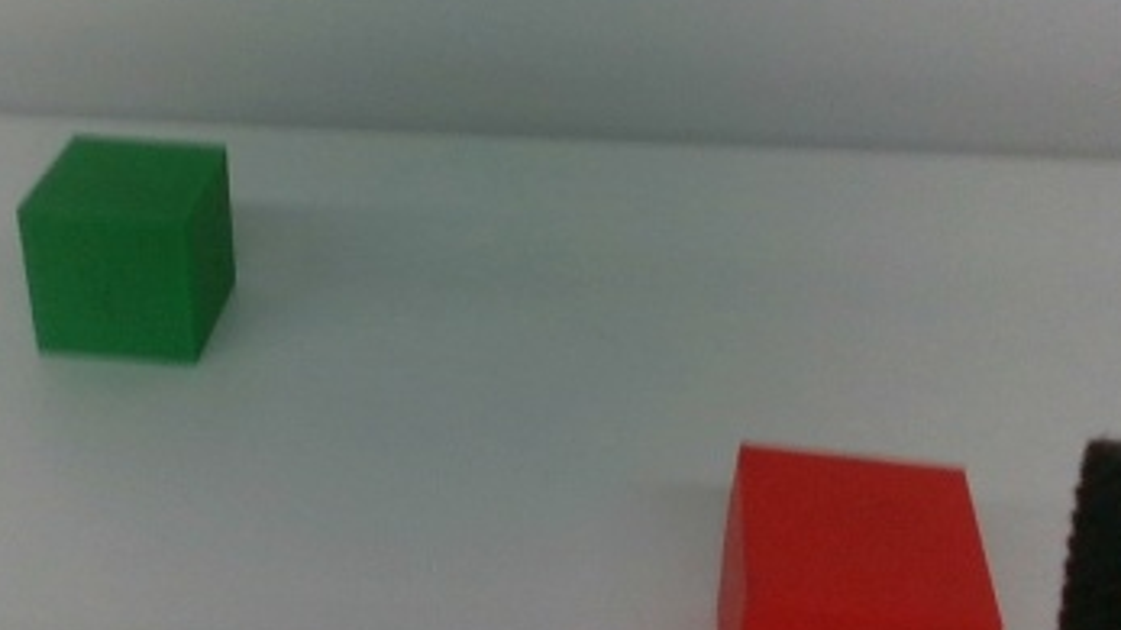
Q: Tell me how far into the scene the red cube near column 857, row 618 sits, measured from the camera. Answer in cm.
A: Roughly 28.8cm from the viewpoint.
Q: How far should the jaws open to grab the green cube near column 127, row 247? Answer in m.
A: Approximately 0.064m.
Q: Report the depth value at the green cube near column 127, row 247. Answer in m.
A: Estimated at 0.425m.
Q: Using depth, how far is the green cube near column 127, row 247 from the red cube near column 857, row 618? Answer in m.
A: Straight line: 0.232m.
